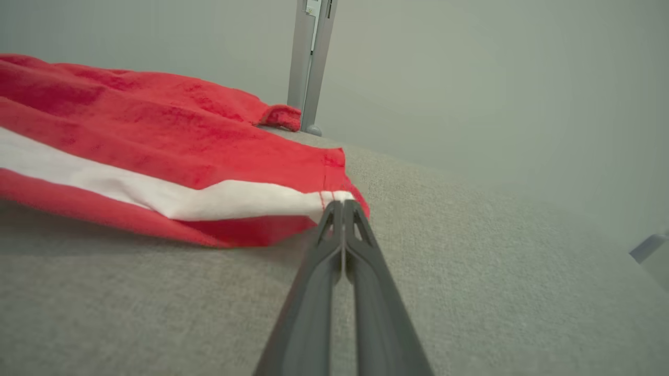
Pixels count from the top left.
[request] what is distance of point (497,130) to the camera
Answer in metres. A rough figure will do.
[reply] 0.56 m from the camera.
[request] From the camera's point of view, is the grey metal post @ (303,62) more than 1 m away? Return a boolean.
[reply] False
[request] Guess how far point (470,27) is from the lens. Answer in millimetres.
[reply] It's about 472 mm away.
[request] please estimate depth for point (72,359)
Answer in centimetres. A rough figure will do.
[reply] Looks like 9 cm.
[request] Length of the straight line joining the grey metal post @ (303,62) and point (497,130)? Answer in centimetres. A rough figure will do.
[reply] My estimate is 45 cm.
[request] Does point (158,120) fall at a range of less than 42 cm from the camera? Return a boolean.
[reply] True
